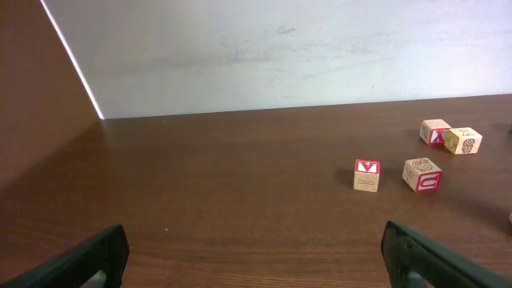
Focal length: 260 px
(1) how far forward along the tool axis is the snail-printed cube seen at x=422, y=175 relative to the finger tips
a) 2 centimetres
b) 20 centimetres
c) 10 centimetres
d) 5 centimetres
Solution: b
(2) How much left-right adjustment before the fingers are lined up with the snail-printed cube seen at x=422, y=175?
a) right by 21 centimetres
b) left by 21 centimetres
Solution: a
